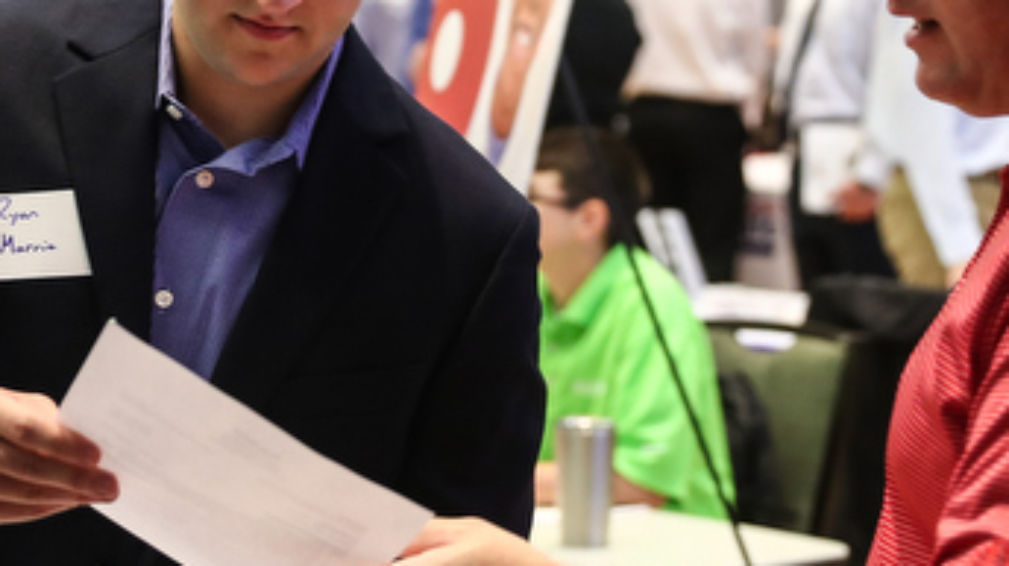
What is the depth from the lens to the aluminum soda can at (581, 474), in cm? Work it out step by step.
Edge pixels: (586, 415), (581, 548)
Physical size across the line of sight ~ 18.4 cm
Size in the image = sqrt((586 - 581)**2 + (548 - 415)**2) = 133 px
Focal length ~ 2480 px
Depth = focal length * physical size / size in the image = 2480 * 18.4 / 133 = 343.1 cm
